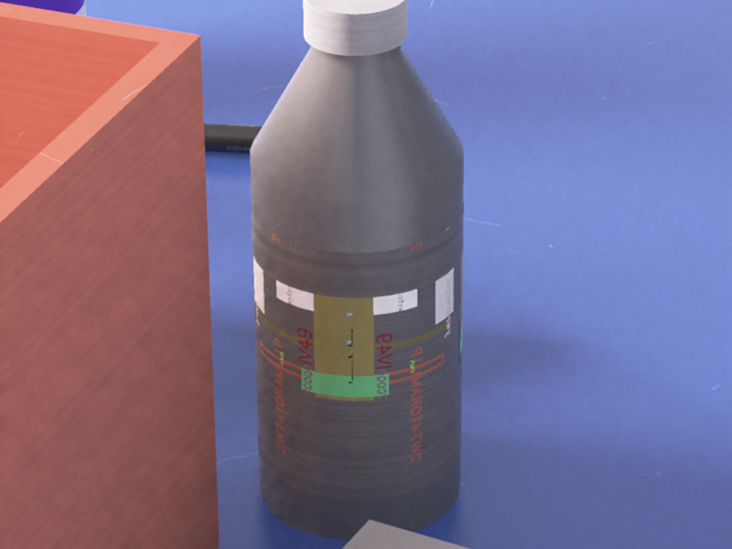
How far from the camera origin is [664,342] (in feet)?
3.307

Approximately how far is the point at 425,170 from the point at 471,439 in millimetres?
131

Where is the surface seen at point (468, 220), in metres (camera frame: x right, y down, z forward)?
(0.037, -0.020, 1.085)

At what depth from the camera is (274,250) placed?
0.869m

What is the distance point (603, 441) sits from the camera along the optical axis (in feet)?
3.128

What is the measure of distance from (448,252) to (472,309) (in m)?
0.157

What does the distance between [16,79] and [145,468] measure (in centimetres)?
11.6

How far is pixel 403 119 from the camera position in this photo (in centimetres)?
85.2

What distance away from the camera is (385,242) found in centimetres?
85.6

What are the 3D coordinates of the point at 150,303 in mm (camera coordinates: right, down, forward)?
(-60, 8, 821)

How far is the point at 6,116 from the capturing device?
84.8 cm

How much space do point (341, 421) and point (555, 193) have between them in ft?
0.800

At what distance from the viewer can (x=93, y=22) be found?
0.829 m

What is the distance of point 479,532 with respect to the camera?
909mm

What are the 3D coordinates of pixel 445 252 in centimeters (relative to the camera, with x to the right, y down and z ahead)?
(2.3, -0.6, 87.2)

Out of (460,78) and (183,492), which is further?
(460,78)

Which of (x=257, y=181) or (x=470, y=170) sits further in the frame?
(x=470, y=170)

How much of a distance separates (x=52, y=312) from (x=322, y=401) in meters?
0.141

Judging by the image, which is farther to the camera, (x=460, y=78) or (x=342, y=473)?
(x=460, y=78)

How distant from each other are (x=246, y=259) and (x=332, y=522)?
0.591 feet

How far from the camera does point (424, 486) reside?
2.965 ft
